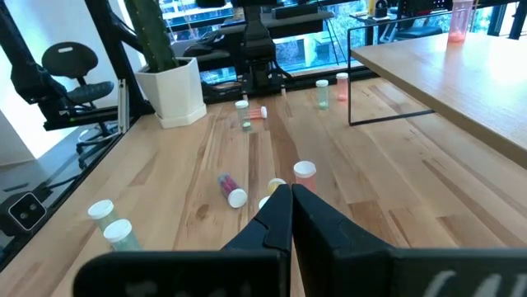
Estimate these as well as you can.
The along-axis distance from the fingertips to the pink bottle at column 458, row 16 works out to 33.8 cm.
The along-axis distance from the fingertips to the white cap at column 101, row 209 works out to 17.2 cm.
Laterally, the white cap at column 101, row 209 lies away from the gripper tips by 20.9 cm left.
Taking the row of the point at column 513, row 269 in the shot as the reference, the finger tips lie above it.
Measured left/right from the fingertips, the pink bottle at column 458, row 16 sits 26.7 cm right.
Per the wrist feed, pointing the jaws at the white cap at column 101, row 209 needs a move down.
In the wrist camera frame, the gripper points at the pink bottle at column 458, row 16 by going up.
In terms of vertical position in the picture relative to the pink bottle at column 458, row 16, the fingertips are further down.
